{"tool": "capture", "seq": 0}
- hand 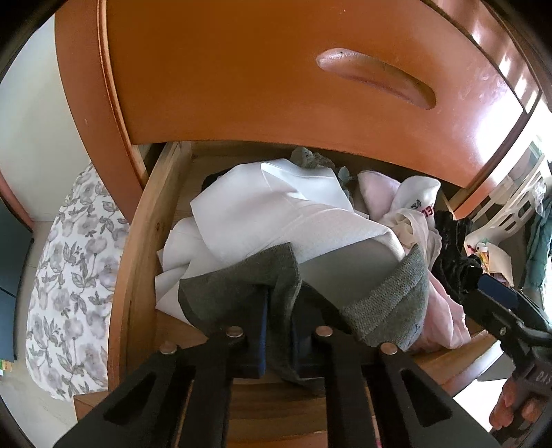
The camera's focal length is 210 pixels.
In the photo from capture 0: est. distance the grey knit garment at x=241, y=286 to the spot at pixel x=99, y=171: 170 mm
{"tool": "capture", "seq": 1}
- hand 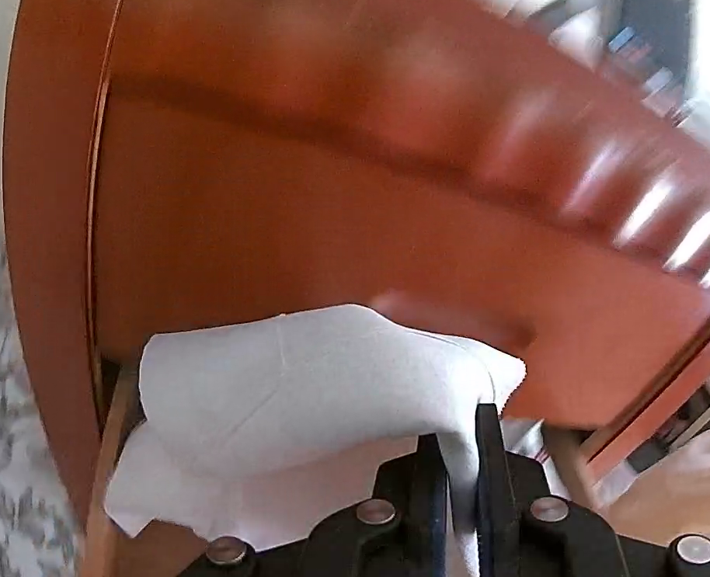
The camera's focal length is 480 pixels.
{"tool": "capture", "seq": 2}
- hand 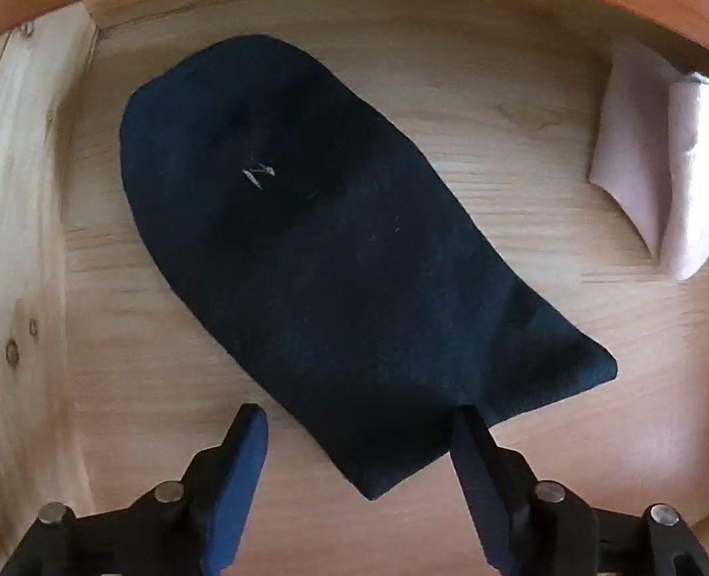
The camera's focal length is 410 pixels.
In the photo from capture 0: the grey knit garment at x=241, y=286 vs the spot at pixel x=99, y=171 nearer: The grey knit garment at x=241, y=286
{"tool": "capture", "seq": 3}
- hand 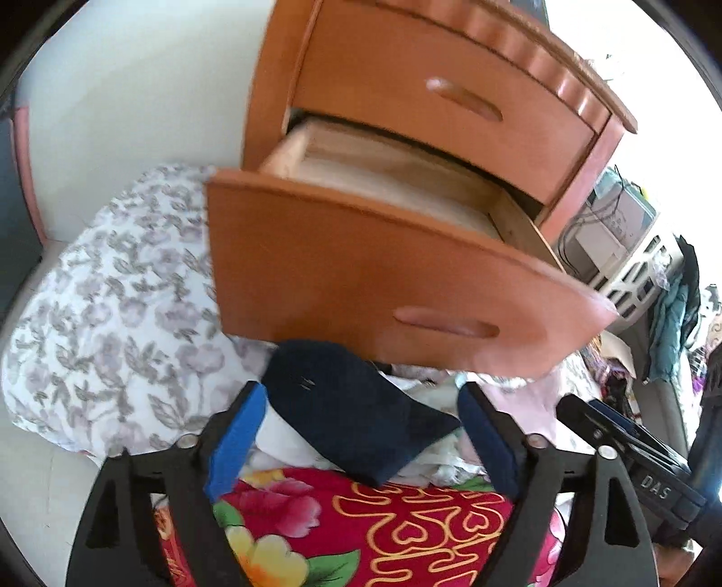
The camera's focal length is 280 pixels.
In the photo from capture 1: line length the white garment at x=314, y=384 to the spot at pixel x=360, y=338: 13 mm
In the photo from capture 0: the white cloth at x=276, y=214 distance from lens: 132 mm
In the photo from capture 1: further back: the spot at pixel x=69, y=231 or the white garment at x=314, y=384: The spot at pixel x=69, y=231
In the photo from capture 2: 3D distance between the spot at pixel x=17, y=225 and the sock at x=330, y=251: 102 mm
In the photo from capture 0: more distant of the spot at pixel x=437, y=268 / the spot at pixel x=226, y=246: The spot at pixel x=437, y=268
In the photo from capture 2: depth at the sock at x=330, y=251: 120 mm
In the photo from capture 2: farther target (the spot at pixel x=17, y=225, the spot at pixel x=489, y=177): The spot at pixel x=489, y=177
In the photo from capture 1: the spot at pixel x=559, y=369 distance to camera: 279 mm
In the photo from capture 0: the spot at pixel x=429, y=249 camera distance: 171 mm
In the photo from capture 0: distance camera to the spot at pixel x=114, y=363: 85 mm
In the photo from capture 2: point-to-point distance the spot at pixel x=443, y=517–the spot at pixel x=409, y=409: 42 mm
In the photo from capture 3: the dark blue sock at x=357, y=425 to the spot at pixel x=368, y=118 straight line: 305 mm
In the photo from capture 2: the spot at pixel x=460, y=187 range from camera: 132 mm
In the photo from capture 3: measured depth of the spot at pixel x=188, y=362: 307 mm
